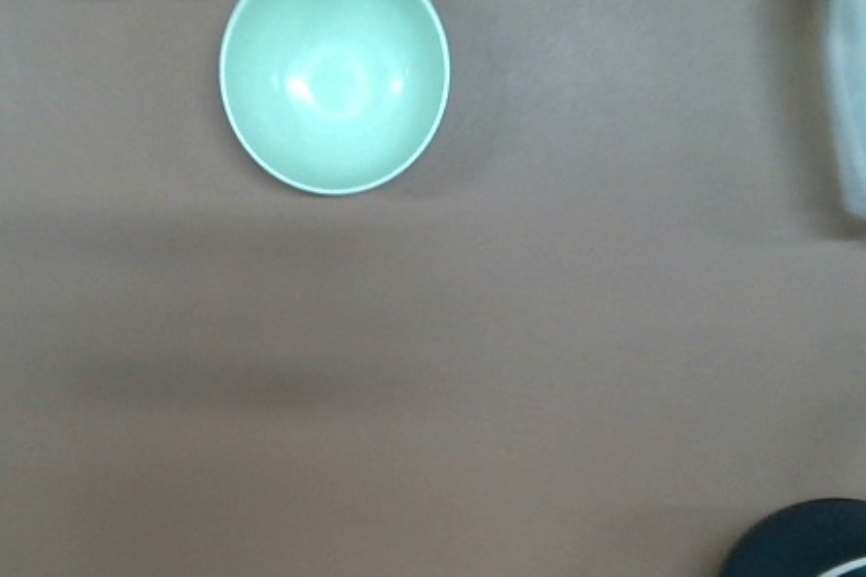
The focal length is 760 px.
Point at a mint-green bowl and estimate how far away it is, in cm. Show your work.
Position in the image: (335, 57)
Edge pixels: (219, 71), (448, 71)
Size in pixels = 448 - 219 = 229 px
Actual size ≈ 13.9 cm
Depth = focal length · actual size / size in pixels = 760 · 13.9 / 229 = 46.1 cm
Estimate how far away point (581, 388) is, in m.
0.540
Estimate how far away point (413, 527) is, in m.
0.585
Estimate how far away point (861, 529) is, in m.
0.513
